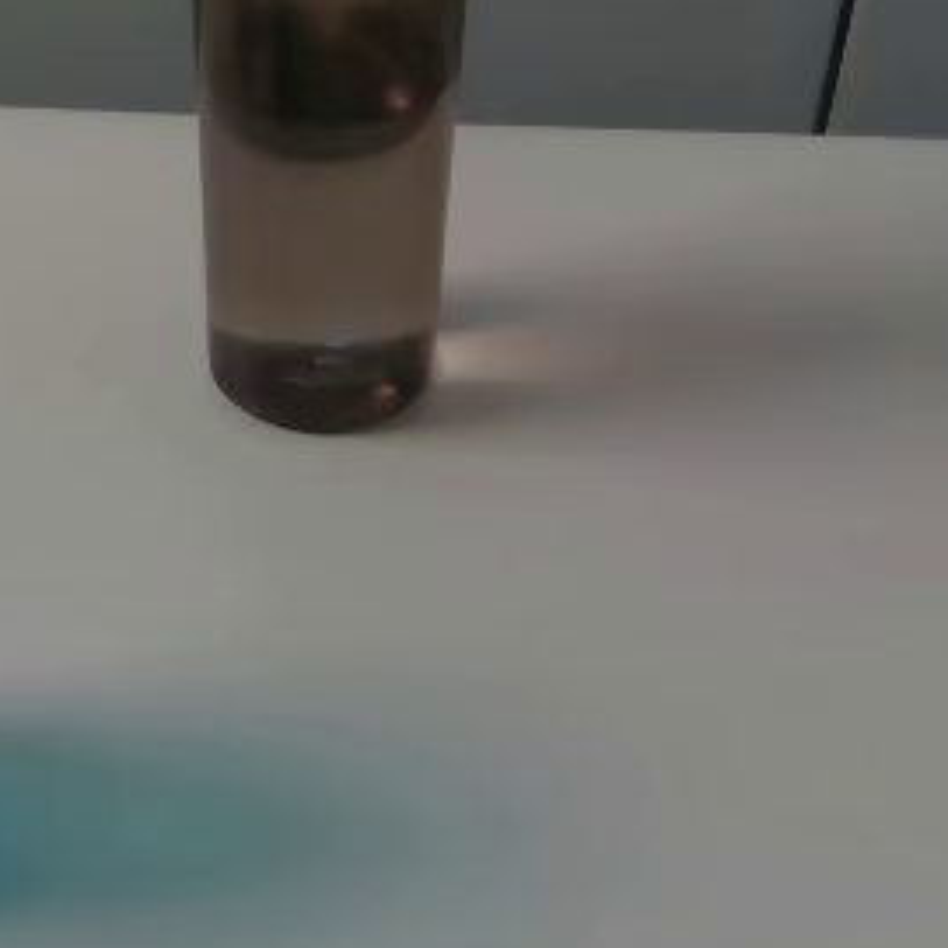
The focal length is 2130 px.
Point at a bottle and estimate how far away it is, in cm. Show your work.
Position in the image: (323, 148)
Opposite edges: (201, 153), (449, 153)
Size in the image = 449 - 201 = 248 px
True size ≈ 6.1 cm
Depth = focal length · true size / size in the image = 2130 · 6.1 / 248 = 52.4 cm
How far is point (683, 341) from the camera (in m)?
0.603
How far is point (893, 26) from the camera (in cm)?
80.0
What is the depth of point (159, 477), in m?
0.560
